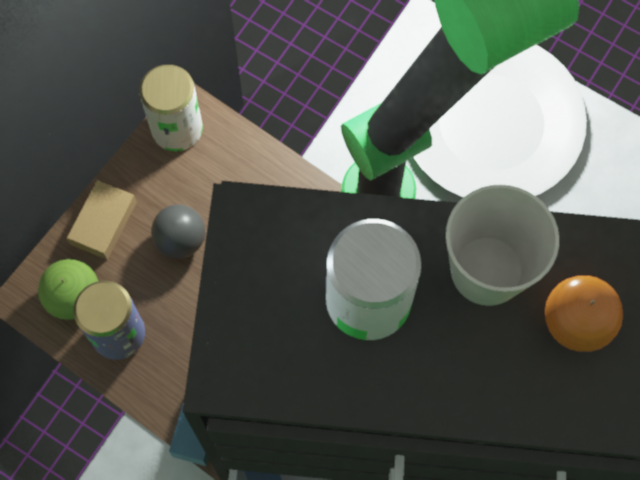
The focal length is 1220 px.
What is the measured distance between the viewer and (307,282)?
106.5 centimetres

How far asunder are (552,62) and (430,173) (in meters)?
0.23

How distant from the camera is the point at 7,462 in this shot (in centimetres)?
220.6

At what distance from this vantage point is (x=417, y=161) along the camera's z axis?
1.54 m

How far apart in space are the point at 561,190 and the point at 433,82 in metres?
0.56

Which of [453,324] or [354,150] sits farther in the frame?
[354,150]

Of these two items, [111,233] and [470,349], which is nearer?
[470,349]

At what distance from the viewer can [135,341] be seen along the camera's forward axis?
1.45 m

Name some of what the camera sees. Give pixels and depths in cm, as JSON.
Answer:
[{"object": "ball", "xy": [178, 231], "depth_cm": 146.4}, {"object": "cup", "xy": [500, 243], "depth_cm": 107.3}]

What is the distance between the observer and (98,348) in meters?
1.43

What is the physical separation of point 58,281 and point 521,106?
632 mm

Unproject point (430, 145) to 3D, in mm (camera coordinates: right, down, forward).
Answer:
(123, -105, 1356)

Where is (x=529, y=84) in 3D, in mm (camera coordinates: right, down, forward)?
(275, -204, 1595)

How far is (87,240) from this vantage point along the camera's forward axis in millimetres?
1499

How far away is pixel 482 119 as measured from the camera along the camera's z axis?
1.58 metres

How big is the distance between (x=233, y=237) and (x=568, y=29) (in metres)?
1.59

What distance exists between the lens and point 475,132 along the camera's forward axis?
1.57 m

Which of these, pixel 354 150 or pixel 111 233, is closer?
pixel 354 150
